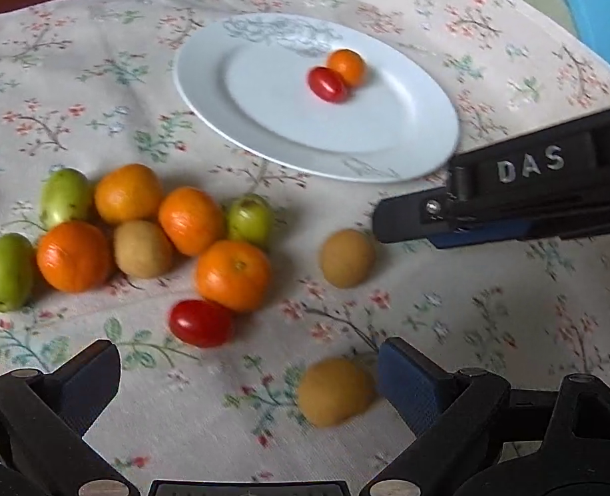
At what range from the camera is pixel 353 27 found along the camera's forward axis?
17.05 inches

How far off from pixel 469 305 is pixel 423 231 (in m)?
0.084

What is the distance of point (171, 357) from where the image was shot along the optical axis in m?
0.198

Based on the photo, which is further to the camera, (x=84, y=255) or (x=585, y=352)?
(x=585, y=352)

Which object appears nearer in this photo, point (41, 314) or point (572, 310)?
point (41, 314)

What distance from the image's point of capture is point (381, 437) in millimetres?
195

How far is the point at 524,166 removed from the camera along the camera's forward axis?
128 millimetres

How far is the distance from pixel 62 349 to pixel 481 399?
0.165 metres

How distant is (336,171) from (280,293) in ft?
0.265

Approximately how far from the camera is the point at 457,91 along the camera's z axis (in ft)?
1.319

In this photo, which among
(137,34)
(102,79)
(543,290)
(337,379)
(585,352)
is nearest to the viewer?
(337,379)

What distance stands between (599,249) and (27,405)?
351 mm

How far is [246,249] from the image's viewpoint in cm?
21.1

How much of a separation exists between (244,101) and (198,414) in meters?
0.205

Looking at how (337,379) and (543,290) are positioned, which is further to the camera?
(543,290)

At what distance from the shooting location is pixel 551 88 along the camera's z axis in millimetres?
369

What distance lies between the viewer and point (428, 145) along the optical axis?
0.318 meters

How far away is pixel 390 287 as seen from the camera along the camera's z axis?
0.248m

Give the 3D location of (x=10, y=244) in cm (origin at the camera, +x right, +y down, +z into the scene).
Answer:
(-12.3, -0.1, 18.3)

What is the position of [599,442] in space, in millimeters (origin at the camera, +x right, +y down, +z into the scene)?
(48, 31, 66)

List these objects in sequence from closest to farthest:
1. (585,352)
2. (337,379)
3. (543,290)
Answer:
(337,379) → (585,352) → (543,290)

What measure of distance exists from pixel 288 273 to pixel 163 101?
0.150 metres

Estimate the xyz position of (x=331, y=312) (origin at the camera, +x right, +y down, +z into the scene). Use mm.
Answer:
(12, 30, 231)
